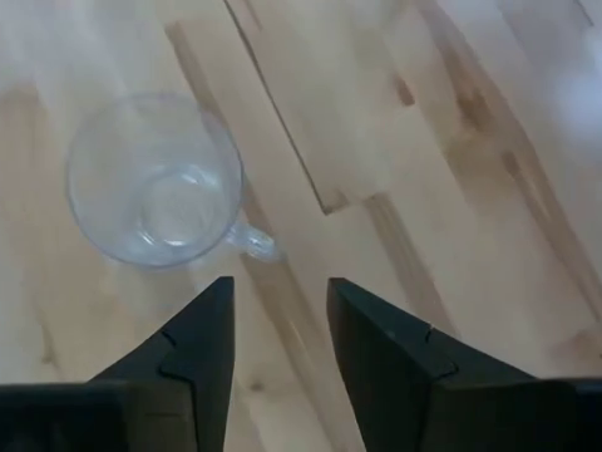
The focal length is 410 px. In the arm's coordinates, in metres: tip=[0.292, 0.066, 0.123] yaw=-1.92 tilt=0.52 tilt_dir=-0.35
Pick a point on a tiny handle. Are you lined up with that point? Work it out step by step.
Tiny handle: at (247, 237)
Going straight down, the gripper lands at: (270, 292)
Gap right in the picture ≈ -0.014 m
Gap up in the picture ≈ 0.033 m
Picture right, in the arm's axes = (cos(yaw), sin(yaw)) = (cos(-1.92), sin(-1.92)) = (-0.342, -0.940)
Picture up, in the arm's axes = (-sin(yaw), cos(yaw)) = (0.940, -0.342)
Move = gap right * picture right + gap up * picture up = -0.014 * (-0.342, -0.940) + 0.033 * (0.940, -0.342) = (0.036, 0.002) m
Goal = tip + move = (0.292, 0.066) + (0.036, 0.002) = (0.328, 0.068) m
Length of the move = sqrt(0.036^2 + 0.002^2) = 0.036 m
Lined up (within 0.02 m)? 0.036 >= 0.02, so no
